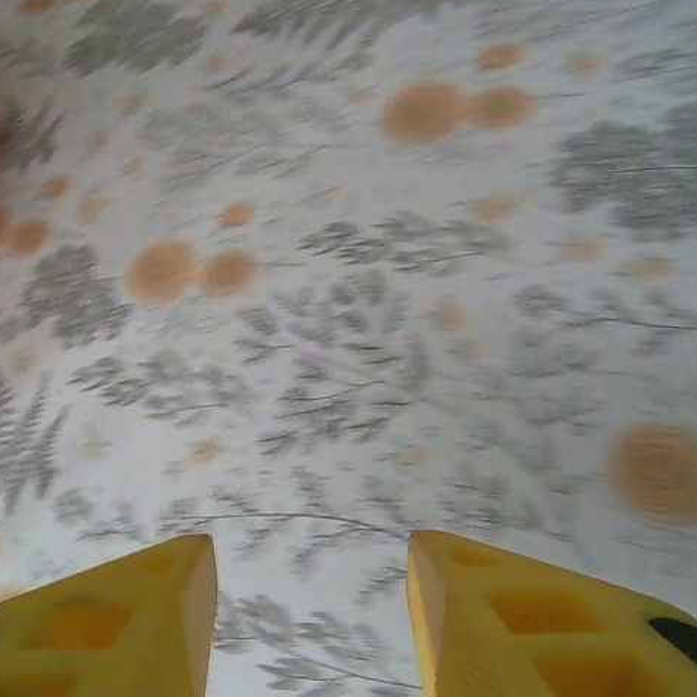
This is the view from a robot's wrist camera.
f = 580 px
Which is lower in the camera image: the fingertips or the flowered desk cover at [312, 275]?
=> The fingertips are lower in the camera image.
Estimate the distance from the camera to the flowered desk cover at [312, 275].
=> The depth is 29.9 centimetres.
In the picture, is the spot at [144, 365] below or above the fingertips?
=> In the picture, the spot at [144, 365] is above the fingertips.
